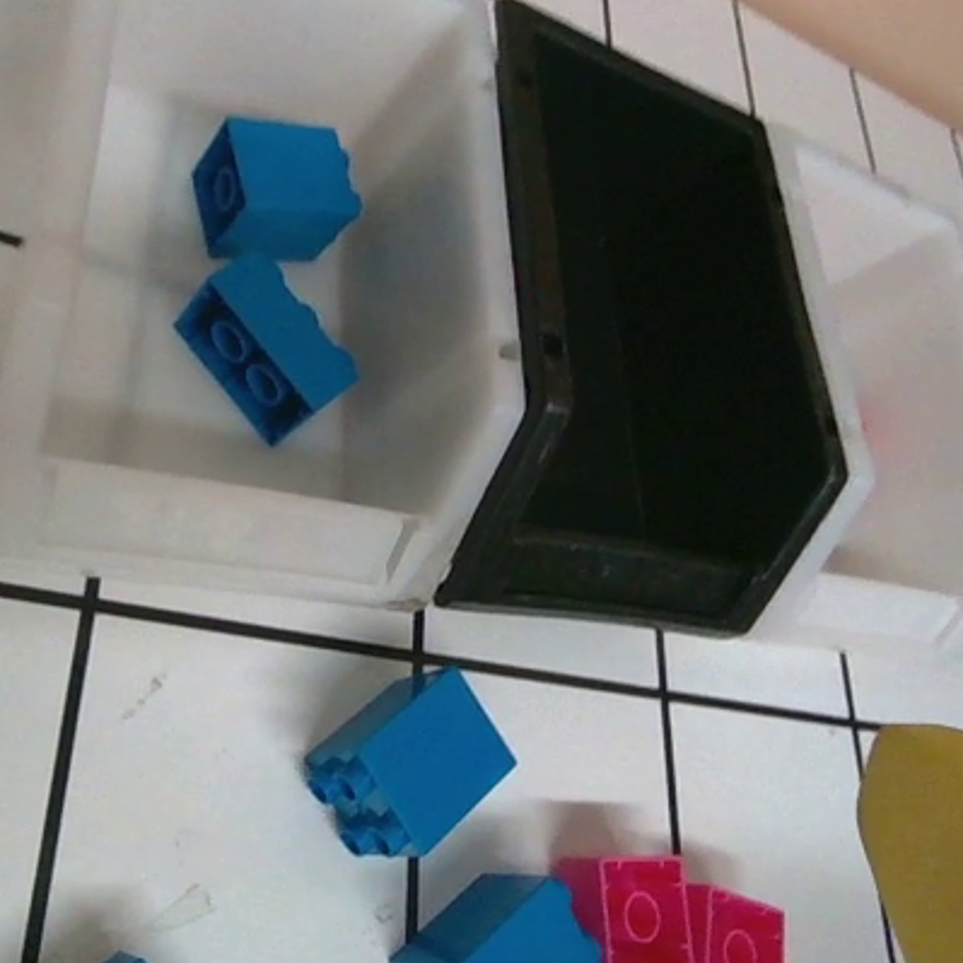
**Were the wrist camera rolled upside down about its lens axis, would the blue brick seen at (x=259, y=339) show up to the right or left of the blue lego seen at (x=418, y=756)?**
right

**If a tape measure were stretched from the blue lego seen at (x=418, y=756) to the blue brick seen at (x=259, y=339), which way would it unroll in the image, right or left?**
left

